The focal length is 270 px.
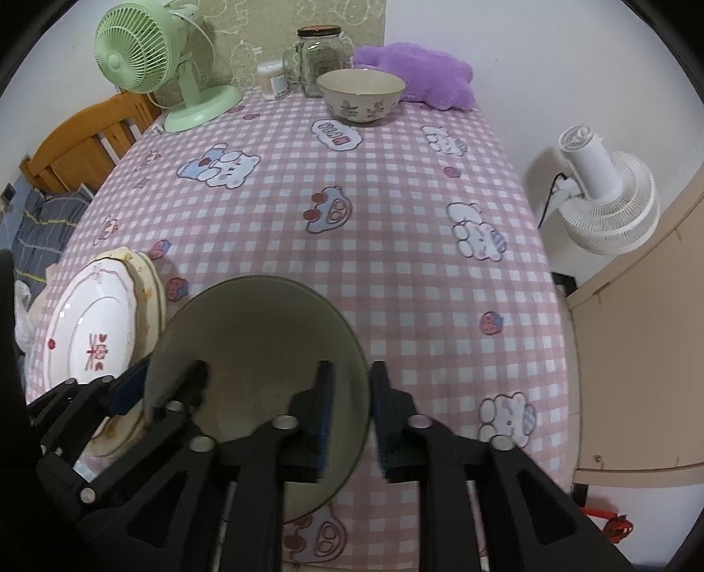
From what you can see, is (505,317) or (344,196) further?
(344,196)

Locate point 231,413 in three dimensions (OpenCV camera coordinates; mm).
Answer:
(-72, 68, 143)

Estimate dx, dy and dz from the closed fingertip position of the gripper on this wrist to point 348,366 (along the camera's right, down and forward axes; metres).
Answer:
(-0.002, -0.008, -0.011)

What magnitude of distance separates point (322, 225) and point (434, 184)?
14.4 cm

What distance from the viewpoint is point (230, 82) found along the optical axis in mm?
408

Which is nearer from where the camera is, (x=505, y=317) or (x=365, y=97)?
(x=505, y=317)

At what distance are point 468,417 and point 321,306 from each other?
151 mm

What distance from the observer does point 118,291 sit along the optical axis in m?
0.181

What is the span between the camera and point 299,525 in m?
0.150

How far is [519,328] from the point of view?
8.48 inches

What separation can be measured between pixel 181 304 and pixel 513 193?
0.404 metres

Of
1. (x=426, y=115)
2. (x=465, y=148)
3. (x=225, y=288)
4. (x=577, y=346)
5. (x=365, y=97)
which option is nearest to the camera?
(x=225, y=288)

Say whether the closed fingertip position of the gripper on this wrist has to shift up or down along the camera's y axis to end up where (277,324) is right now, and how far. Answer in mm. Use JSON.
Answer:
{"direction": "up", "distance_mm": 24}

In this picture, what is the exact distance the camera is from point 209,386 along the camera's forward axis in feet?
0.464

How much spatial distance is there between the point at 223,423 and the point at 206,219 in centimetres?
22.0

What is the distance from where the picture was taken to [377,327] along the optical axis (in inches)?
8.48

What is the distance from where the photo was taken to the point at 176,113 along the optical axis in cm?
35.7

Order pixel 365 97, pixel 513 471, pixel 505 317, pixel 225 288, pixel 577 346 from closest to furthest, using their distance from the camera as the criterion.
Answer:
1. pixel 513 471
2. pixel 225 288
3. pixel 505 317
4. pixel 365 97
5. pixel 577 346

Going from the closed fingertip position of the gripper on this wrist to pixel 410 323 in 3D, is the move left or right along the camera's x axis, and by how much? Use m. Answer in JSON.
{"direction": "right", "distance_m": 0.048}

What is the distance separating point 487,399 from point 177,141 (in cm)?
56.4

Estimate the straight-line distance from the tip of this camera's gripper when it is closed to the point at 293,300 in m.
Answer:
0.048

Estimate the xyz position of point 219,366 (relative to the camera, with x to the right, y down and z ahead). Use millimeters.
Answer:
(-77, 38, 145)

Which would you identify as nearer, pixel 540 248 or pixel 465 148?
pixel 540 248

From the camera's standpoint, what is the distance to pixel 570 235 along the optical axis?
448 millimetres

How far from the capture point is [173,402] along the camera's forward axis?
10.0 cm

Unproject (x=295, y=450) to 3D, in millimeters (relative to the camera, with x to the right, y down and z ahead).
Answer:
(-16, 43, 70)

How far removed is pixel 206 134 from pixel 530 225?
0.497 metres
